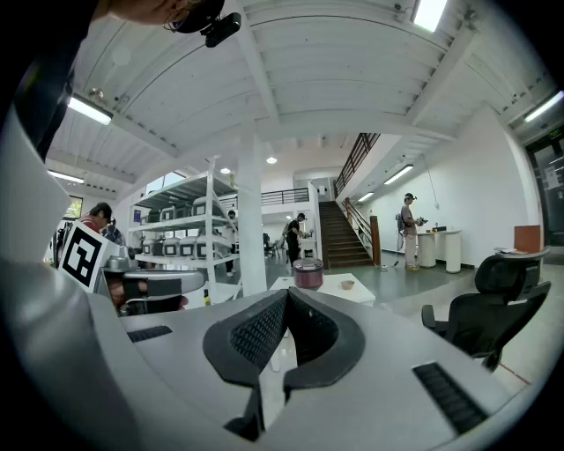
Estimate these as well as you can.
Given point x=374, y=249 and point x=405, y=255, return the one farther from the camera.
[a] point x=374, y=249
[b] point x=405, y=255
a
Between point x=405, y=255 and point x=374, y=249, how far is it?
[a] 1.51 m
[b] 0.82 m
b
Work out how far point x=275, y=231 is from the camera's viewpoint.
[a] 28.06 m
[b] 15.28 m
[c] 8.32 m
c
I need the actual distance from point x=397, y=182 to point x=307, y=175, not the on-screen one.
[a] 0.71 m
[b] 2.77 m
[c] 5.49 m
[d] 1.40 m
c
